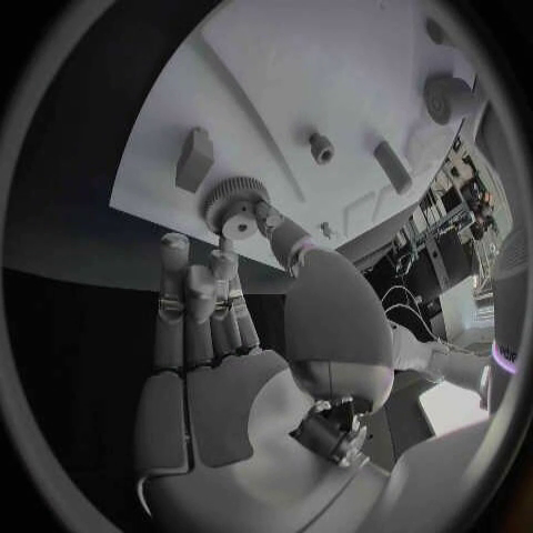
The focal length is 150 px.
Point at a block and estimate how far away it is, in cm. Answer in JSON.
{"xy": [195, 156], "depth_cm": 5.8}
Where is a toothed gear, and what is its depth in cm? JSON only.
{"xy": [232, 199], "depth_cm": 10.9}
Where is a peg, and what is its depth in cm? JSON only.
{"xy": [321, 146], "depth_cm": 7.2}
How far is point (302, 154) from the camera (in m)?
0.10
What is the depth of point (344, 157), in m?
0.10
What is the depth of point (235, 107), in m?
0.06
